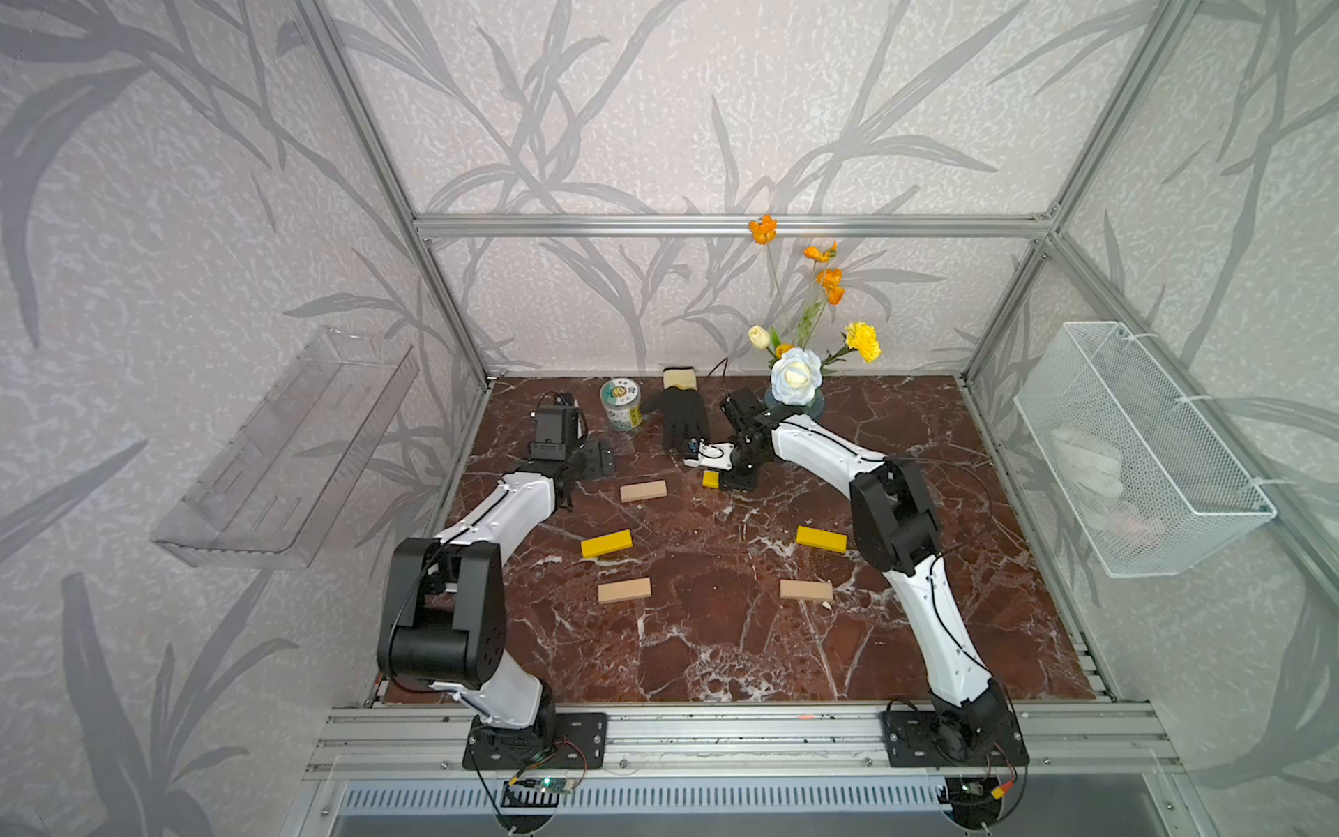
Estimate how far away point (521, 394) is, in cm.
120.0
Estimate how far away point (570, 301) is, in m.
1.114
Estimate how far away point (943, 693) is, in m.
0.662
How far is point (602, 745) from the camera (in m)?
0.743
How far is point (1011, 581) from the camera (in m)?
0.913
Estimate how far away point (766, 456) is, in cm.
80.0
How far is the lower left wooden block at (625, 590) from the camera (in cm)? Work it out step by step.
Actual size ≈ 9.2 cm
Opposite edges: (599, 594), (651, 586)
Apparent size = √((651 − 599)² + (594 − 586)²) = 53 px
Focal length ≈ 510 px
Depth = focal length × actual size ÷ apparent size = 510 × 9.2 ÷ 53 = 88.5 cm
